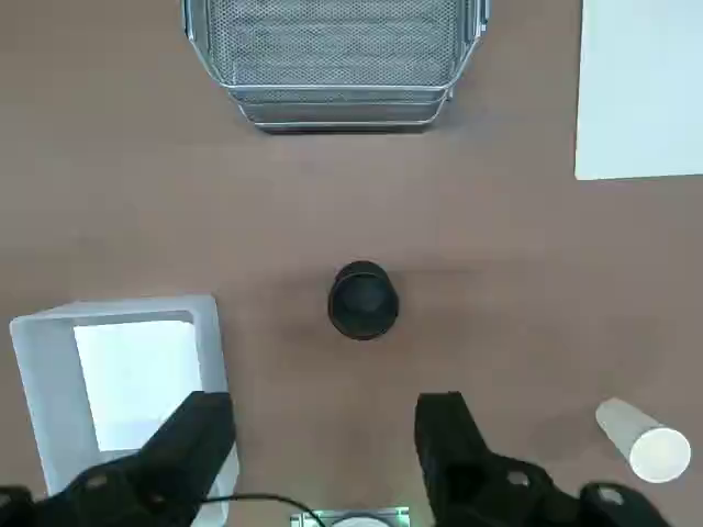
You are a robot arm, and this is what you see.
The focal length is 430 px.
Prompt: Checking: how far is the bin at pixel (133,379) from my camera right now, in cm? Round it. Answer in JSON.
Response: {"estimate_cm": 65}

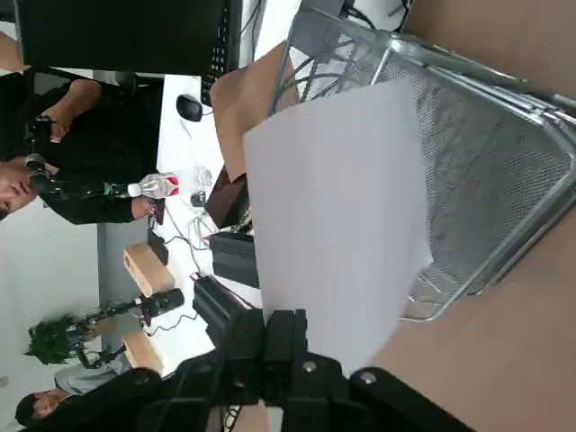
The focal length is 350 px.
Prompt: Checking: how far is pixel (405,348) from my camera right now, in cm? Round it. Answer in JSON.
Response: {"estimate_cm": 66}

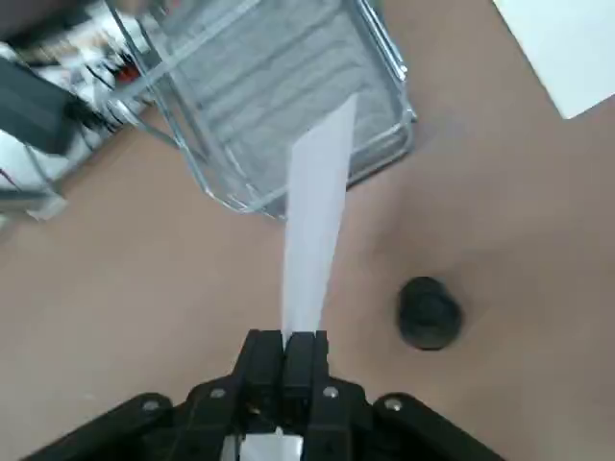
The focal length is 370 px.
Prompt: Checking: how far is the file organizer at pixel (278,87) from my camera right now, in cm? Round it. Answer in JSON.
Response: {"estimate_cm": 47}

